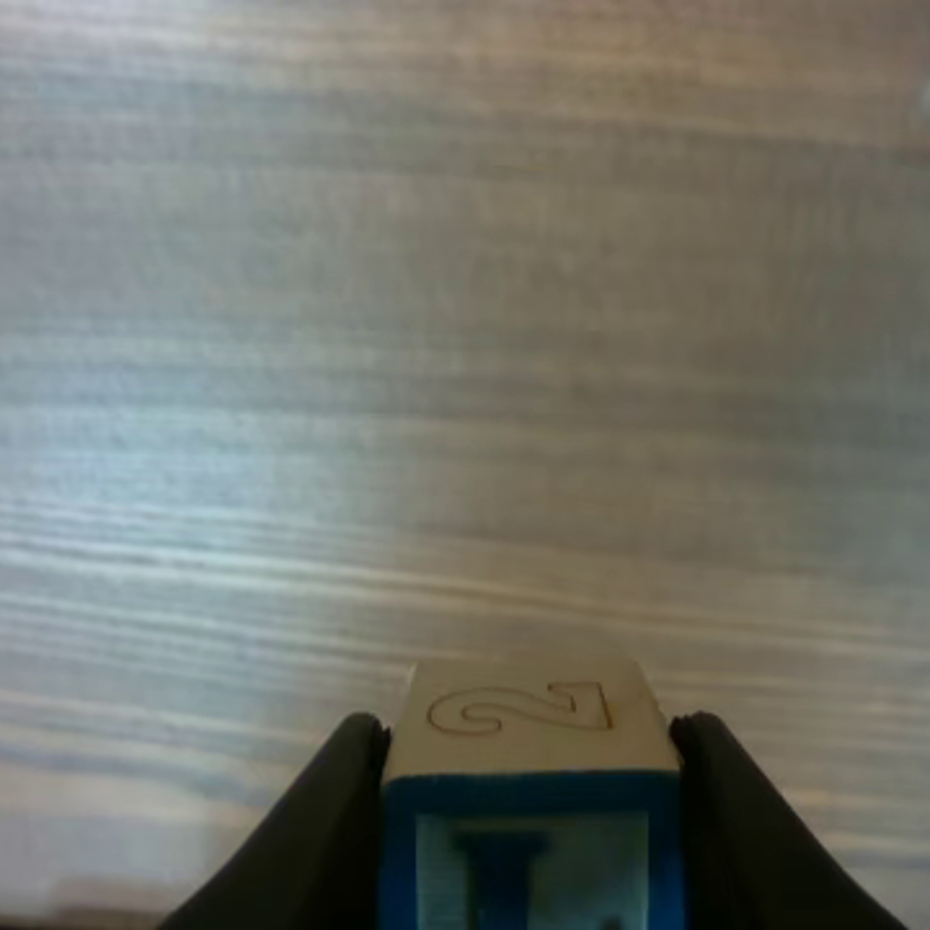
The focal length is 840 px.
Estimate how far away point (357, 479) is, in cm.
24.0
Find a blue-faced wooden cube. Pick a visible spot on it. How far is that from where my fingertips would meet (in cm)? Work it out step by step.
Where the fingertips would meet: at (528, 764), depth ≈ 9.5 cm
Blue-faced wooden cube: at (530, 763), depth ≈ 8.1 cm
Forward = object depth - fingertip depth = 8.1 - 9.5 = -1.4 cm
Right of the fingertips ≈ 0.0 cm
Down from the fingertips ≈ -0.5 cm
Straight-line distance = √(forward² + right² + down²) = √((-1.4)² + 0.0² + (-0.5)²) = 1.5 cm
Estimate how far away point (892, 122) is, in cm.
18.7
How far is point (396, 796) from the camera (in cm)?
7.9
